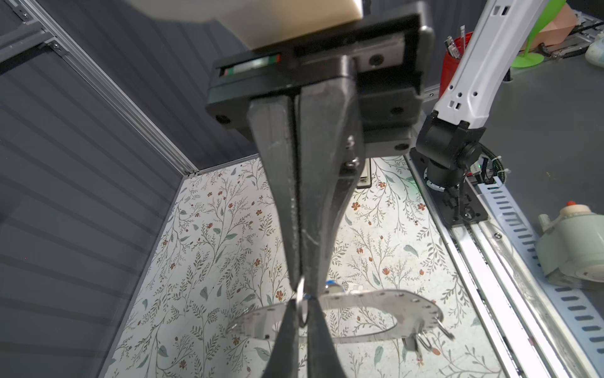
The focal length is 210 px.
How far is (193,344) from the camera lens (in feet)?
1.362

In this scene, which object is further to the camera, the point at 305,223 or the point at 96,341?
the point at 96,341

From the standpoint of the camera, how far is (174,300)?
487mm

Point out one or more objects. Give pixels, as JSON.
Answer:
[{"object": "keyring", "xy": [376, 296]}, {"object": "small split ring", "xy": [303, 311]}]

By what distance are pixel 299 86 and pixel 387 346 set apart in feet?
1.231

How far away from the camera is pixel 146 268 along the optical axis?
57.9cm

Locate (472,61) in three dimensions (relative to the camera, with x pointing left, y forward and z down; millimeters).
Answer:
(-231, 288, -162)

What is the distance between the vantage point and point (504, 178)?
0.405 metres

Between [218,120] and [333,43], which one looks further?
[218,120]

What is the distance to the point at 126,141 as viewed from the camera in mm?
627

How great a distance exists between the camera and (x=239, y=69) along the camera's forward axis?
0.100m

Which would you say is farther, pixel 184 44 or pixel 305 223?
pixel 184 44

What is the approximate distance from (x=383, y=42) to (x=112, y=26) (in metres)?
0.700

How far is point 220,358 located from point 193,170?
2.078 ft

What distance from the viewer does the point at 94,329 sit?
47.2 centimetres

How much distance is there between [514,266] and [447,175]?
161mm

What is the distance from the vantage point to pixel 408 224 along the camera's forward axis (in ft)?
1.363

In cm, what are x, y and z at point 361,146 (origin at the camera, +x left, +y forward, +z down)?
(-3.2, 11.6, -2.2)
